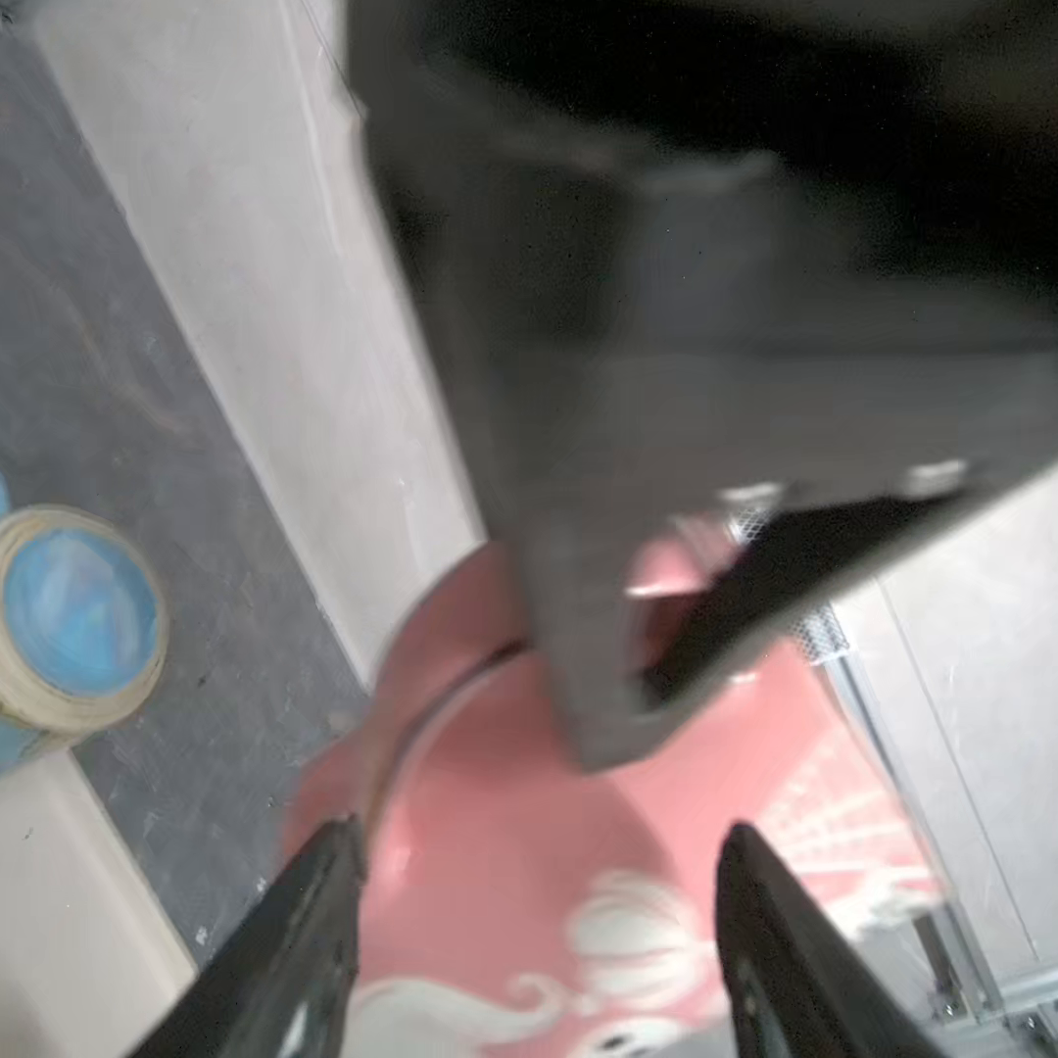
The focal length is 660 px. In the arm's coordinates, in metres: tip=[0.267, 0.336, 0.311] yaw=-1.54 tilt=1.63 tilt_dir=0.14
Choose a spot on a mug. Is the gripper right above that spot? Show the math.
Mug: pixel (558, 848)
Spot straight below the gripper: left of the picture
Offset right in the picture ~ 0.017 m
Offset up in the picture ~ 0.014 m
Picture right, in the arm's axes = (cos(yaw), sin(yaw)) = (cos(-1.54), sin(-1.54)) = (0.031, -1.000)
Picture up, in the arm's axes = (-sin(yaw), cos(yaw)) = (1.000, 0.031)
Move = offset right * picture right + offset up * picture up = 0.017 * (0.031, -1.000) + 0.014 * (1.000, 0.031) = (0.015, -0.017) m
Goal = tip + move = (0.267, 0.336) + (0.015, -0.017) = (0.282, 0.319) m
Distance to move = sqrt(0.015**2 + (-0.017)**2) = 0.023 m
Lined up (within 0.02 m)? 0.023 >= 0.02, so no
